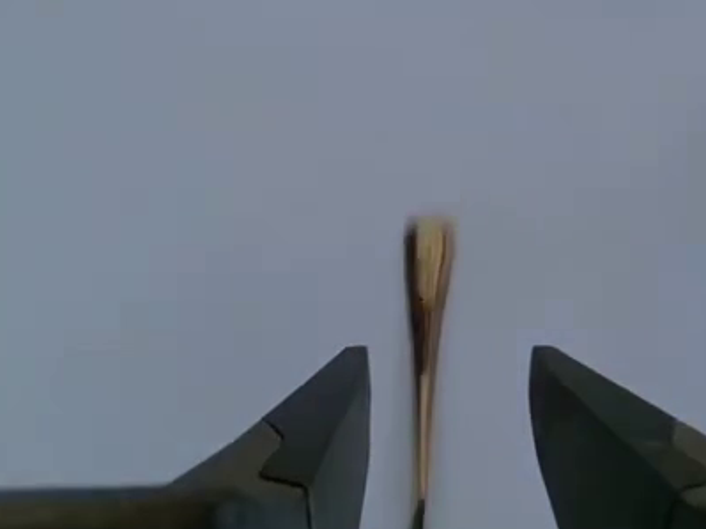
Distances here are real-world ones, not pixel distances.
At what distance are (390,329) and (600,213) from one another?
4.03 inches

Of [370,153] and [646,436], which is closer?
[646,436]

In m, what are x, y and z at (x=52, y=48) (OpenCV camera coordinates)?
(-0.116, -0.083, 0.234)

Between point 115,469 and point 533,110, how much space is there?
0.225m

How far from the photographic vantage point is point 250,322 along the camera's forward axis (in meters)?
0.237

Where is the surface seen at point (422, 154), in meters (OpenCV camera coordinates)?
(0.029, -0.045, 0.236)

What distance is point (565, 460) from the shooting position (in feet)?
0.306

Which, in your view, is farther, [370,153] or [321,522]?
[370,153]

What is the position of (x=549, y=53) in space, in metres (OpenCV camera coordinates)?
(0.082, -0.088, 0.236)

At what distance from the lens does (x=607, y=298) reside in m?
0.238

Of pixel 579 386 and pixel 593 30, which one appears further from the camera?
pixel 593 30

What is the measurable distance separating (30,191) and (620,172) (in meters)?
0.239

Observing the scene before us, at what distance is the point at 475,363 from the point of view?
0.779 feet

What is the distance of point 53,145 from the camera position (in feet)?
0.771

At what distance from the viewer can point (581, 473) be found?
86 mm

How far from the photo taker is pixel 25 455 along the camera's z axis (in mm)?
237

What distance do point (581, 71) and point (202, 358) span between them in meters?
0.196

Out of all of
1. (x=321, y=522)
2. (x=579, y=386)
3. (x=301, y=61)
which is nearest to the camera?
(x=321, y=522)

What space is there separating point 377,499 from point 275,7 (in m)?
0.205

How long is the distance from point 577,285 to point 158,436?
0.603 ft

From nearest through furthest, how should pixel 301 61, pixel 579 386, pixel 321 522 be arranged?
pixel 321 522
pixel 579 386
pixel 301 61

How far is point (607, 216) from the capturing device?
237 mm

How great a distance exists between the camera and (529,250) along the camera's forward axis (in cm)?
23.7
